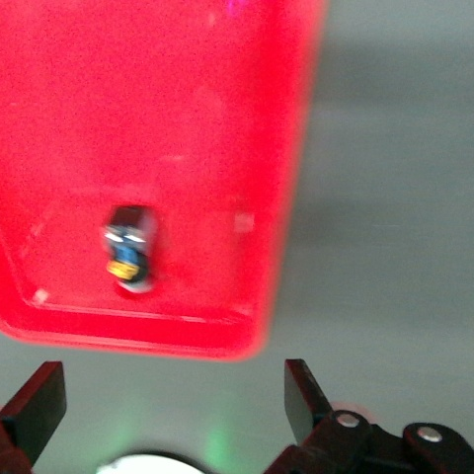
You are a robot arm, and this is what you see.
distance left right from fingers to the red tray seen at (46,114)? Tell me briefly.
Answer:
My estimate is 99 millimetres to the left.
how far ahead along the gripper direction is the red tray seen at (46,114)
Tell me briefly.
Answer:
Around 118 millimetres forward.
Determine the vertical component, in the gripper camera image, of the red tray seen at (46,114)'s offset from the gripper's pointing line. Tell me briefly.
Answer:
Around 142 millimetres up, I think.
